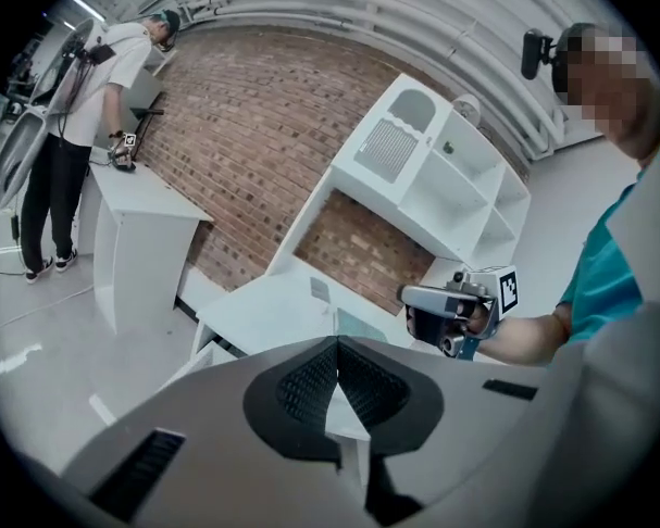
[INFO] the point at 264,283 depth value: 588mm
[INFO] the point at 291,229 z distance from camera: 606mm
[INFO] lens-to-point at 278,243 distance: 931mm
